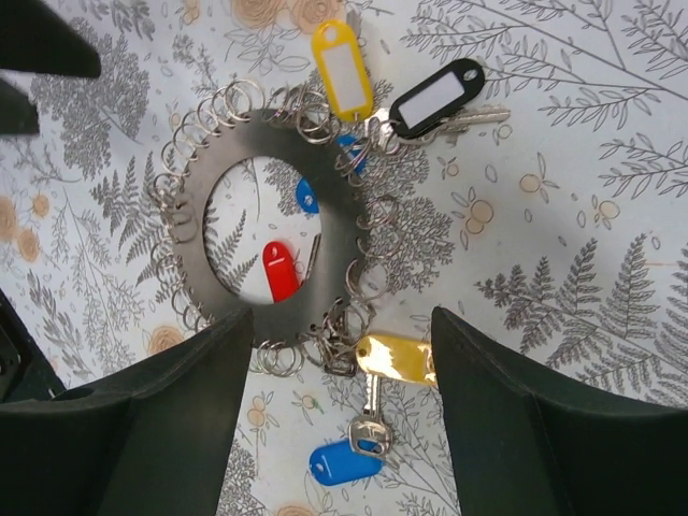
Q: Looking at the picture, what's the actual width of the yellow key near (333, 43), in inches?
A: 0.8
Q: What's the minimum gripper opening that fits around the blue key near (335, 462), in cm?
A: 2.2
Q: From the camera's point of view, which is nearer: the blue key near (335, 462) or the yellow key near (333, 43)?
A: yellow key
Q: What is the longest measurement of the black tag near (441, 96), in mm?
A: 48
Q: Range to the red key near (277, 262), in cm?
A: 24.5
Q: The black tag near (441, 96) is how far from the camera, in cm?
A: 20.2
